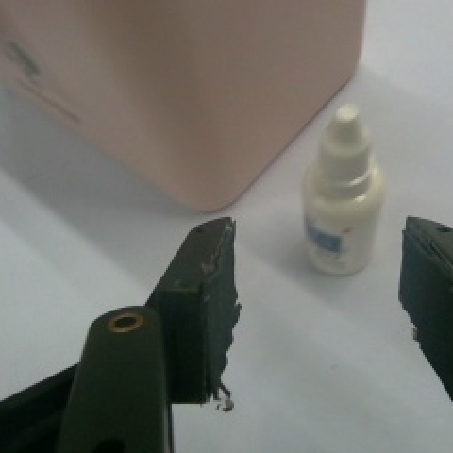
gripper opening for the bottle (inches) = 1.1
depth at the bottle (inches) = 5.6
